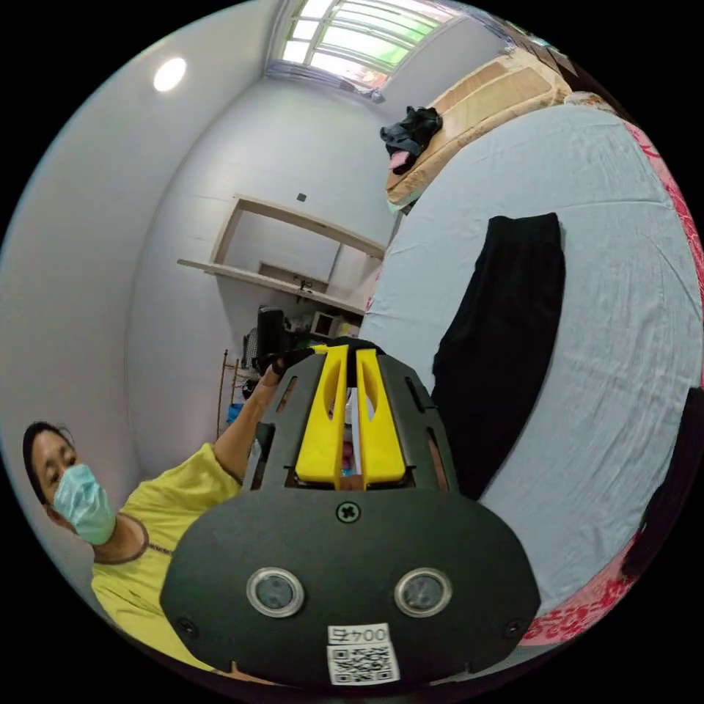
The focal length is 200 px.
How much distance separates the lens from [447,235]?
51.7 cm

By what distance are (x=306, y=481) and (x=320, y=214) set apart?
3.082 m

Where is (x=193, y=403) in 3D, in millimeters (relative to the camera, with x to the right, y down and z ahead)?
(-2253, 662, 2341)

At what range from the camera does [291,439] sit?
69 mm

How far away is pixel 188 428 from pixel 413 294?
339.9cm

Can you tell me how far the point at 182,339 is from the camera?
2136 millimetres

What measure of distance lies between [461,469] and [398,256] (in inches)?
30.72

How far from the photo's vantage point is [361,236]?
2605 mm

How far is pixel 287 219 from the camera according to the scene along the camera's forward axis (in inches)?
94.81

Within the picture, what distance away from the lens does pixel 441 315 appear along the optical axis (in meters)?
0.491

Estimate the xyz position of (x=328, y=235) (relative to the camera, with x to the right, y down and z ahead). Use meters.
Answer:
(-0.334, -1.780, 2.674)

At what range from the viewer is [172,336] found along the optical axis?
2.071 meters

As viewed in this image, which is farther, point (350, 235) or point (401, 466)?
point (350, 235)

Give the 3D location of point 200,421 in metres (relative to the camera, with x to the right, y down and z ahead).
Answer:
(-2.212, 0.939, 2.416)

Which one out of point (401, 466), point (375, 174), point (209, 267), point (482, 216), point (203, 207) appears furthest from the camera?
point (375, 174)

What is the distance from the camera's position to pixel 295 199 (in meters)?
2.223

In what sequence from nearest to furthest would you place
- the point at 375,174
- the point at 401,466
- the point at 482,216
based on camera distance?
the point at 401,466 < the point at 482,216 < the point at 375,174

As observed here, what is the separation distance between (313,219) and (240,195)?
3.465 feet

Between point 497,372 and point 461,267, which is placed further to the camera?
point 461,267

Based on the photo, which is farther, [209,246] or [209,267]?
[209,246]

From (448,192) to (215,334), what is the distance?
277.2 centimetres

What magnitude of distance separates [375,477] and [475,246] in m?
0.562

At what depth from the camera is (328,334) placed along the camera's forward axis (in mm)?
2444
